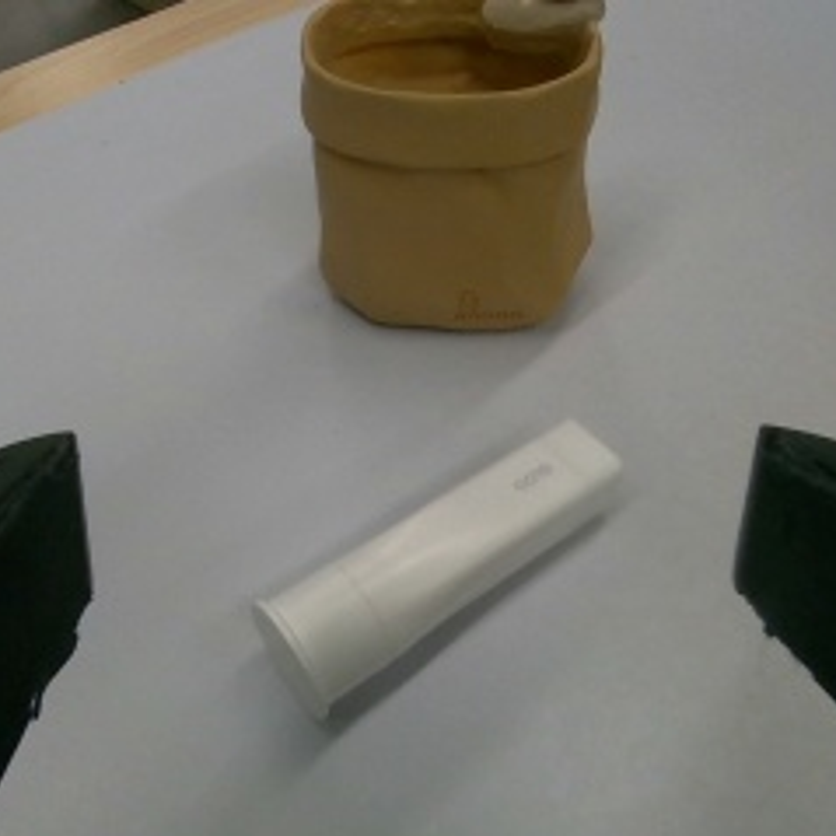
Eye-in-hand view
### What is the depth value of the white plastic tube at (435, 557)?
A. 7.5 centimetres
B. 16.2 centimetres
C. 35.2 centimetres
B

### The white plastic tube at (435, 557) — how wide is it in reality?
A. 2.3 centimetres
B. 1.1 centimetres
A

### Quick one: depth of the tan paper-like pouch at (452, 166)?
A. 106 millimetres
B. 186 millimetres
B

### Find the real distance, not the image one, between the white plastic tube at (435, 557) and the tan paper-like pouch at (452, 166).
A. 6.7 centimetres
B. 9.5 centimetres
B

